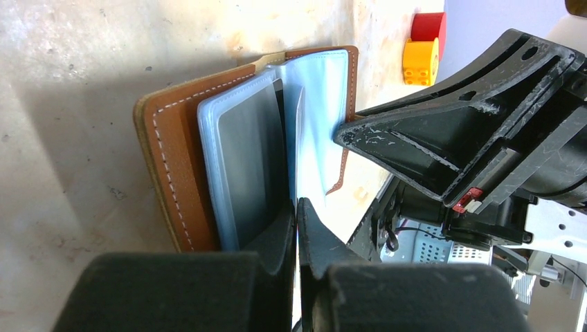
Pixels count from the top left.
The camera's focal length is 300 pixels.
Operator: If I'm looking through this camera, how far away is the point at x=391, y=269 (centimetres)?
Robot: approximately 3.3 cm
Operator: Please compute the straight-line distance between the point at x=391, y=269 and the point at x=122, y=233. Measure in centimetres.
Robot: approximately 9.3 cm
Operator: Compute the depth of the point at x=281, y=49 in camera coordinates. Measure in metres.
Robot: approximately 0.149 m
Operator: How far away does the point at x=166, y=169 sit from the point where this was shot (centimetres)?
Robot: approximately 7.6 cm
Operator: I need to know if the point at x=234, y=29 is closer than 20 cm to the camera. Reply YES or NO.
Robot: YES
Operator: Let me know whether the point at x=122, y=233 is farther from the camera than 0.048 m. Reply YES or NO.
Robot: YES
